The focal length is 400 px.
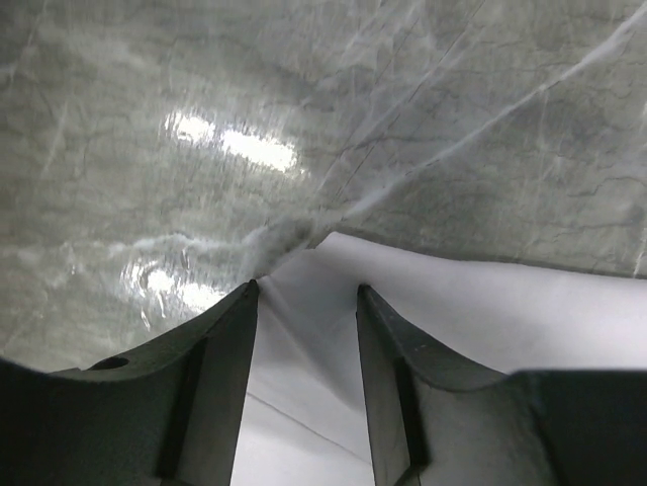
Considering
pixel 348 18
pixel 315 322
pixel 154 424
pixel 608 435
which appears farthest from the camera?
pixel 315 322

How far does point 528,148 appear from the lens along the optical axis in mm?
140

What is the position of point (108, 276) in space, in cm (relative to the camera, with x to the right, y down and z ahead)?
(-8.4, 1.2, 15.4)

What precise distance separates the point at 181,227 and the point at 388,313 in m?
0.09

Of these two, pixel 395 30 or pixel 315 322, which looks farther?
pixel 315 322

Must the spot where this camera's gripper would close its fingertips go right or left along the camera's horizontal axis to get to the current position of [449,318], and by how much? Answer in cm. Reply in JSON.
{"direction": "right", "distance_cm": 5.5}

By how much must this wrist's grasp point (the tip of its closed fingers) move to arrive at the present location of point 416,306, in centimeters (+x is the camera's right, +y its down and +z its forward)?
(4.2, 0.6, 0.4)

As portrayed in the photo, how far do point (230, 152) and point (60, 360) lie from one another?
0.371 ft

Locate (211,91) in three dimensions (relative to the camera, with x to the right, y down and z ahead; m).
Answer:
(-0.039, -0.054, 0.139)

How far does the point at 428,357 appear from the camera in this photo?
0.08 meters

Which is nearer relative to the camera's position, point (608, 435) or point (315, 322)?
point (608, 435)

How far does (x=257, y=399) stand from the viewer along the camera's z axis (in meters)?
0.16

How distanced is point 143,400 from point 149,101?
0.12m

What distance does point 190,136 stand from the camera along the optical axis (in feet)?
0.47

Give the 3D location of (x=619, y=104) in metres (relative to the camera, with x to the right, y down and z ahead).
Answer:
(0.104, -0.049, 0.136)

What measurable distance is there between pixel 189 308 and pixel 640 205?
0.17 meters

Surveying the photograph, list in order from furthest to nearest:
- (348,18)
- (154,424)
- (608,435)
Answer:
(348,18) → (154,424) → (608,435)

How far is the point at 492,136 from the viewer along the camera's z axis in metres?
0.14

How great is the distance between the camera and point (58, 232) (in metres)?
0.15

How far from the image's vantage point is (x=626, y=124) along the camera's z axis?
13.8 cm

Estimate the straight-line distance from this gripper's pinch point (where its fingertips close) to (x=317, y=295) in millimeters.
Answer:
6

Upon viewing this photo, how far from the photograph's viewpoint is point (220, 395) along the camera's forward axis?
0.331 feet

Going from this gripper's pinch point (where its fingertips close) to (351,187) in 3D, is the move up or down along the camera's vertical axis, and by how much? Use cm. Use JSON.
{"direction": "up", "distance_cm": 3.9}

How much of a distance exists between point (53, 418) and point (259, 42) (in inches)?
5.02

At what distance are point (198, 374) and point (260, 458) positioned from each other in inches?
4.26

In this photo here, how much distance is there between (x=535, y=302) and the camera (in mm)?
150

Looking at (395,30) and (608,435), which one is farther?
(395,30)
